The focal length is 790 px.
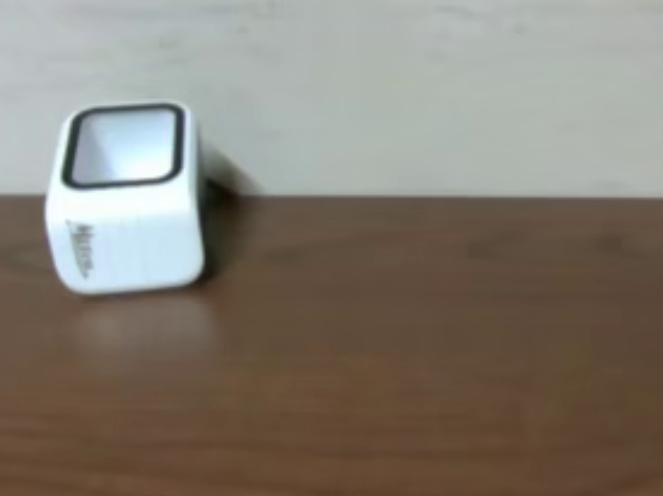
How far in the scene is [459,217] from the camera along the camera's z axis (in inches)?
22.42

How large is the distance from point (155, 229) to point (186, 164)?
0.046m

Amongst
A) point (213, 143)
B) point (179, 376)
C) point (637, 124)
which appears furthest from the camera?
point (213, 143)

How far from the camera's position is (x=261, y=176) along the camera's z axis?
62.7 cm

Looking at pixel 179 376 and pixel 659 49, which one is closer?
pixel 179 376

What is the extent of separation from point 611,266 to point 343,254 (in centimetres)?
17.7

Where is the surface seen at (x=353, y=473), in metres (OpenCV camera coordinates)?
(0.010, 0.100, 0.342)

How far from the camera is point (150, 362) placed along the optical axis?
44.0 centimetres

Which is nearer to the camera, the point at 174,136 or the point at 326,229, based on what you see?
the point at 174,136

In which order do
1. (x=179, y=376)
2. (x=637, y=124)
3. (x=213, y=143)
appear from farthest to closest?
(x=213, y=143)
(x=637, y=124)
(x=179, y=376)

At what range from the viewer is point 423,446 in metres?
0.353

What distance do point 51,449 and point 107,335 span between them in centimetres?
9.6

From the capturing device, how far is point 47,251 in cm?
57.1

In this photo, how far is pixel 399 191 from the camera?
611 mm

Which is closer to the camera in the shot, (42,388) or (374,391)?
(374,391)

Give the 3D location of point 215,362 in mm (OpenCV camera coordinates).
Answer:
(-60, 62, 434)

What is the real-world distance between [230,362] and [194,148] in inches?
5.98

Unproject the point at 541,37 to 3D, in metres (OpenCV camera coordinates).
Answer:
(0.147, -0.147, 0.541)

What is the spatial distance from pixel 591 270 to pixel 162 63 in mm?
339

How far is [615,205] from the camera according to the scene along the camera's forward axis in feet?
1.875

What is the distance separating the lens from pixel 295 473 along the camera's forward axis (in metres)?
0.347

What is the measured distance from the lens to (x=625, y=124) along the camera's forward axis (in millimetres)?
558

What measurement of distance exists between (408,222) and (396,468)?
25.9 centimetres
